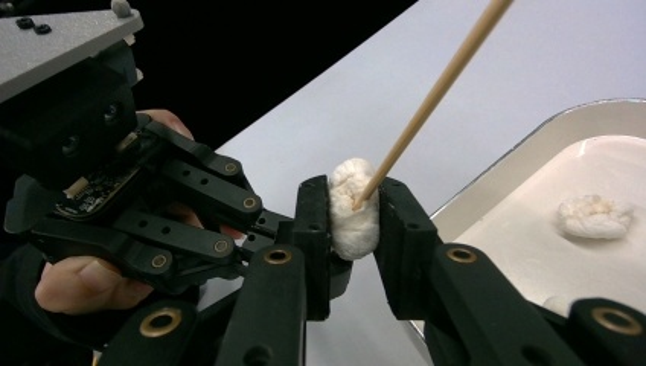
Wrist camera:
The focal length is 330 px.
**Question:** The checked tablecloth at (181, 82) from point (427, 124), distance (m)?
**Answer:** I can't spot any checked tablecloth.

